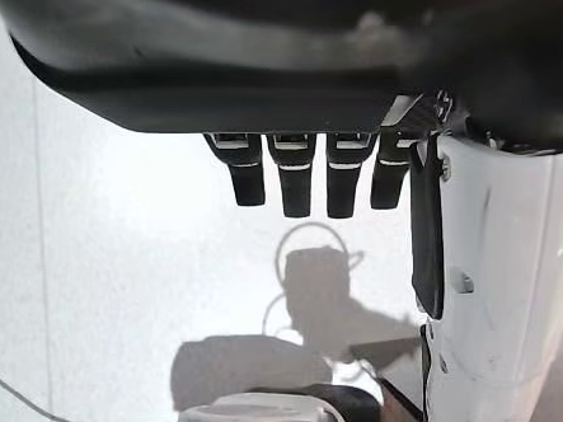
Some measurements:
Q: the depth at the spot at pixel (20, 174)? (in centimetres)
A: About 60.7 cm
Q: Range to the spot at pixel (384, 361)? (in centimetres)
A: About 52.1 cm
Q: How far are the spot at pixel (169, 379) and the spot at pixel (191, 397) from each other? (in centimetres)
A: About 3.6 cm
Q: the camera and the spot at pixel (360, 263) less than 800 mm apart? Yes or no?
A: Yes
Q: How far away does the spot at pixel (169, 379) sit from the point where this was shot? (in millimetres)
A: About 525 mm
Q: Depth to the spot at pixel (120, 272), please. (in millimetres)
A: About 565 mm
